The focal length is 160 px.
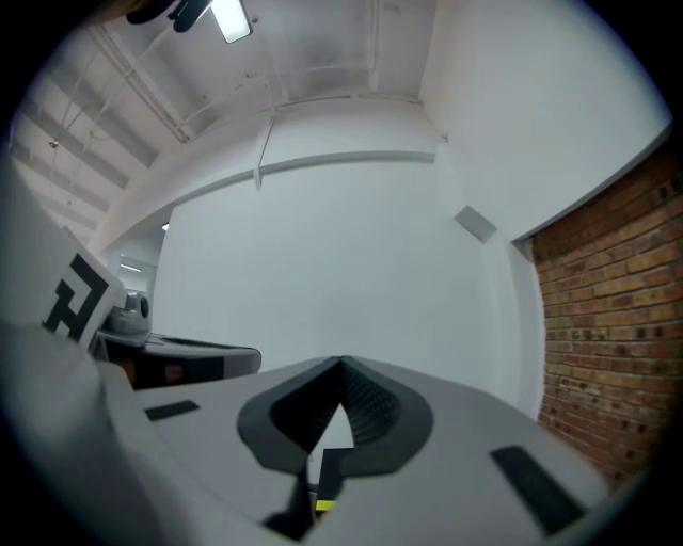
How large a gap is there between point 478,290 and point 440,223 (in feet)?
1.392

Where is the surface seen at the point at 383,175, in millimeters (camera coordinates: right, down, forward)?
(259, -631, 909)

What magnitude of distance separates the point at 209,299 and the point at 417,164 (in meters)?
1.600

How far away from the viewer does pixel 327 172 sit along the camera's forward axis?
0.945 metres

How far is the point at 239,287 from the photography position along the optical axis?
802 mm

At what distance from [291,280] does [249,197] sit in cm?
69.7

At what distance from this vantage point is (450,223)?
803mm

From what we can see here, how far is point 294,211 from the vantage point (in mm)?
885

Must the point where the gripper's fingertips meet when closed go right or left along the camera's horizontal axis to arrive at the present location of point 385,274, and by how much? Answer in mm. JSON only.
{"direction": "right", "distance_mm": 215}

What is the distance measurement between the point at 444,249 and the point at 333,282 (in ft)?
2.007

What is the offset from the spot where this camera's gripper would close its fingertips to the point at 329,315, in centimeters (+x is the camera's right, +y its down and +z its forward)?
(-5.6, 13.5, 63.1)

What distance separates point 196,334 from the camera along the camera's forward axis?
0.759 metres

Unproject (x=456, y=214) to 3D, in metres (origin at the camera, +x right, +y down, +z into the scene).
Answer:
(0.643, -0.341, 0.772)

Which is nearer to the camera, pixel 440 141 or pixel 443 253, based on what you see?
pixel 443 253

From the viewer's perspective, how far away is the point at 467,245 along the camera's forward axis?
0.766 metres

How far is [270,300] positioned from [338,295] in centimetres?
35.0

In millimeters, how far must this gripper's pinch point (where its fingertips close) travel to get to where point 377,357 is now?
673

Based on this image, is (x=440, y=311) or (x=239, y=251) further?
(x=239, y=251)

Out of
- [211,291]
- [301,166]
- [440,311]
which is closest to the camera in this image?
[440,311]

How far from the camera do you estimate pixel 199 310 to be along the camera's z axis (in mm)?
791

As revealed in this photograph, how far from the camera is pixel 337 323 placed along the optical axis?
72.5 centimetres

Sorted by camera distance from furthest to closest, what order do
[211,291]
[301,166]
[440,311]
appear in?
1. [301,166]
2. [211,291]
3. [440,311]

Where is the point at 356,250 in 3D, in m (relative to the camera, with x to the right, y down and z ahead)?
(0.071, -0.126, 0.801)

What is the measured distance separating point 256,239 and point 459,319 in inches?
46.25

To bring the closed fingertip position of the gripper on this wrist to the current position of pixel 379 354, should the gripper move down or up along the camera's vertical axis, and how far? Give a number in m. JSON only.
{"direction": "down", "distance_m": 0.308}

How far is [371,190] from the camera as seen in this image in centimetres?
88.4

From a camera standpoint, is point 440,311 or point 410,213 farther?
point 410,213
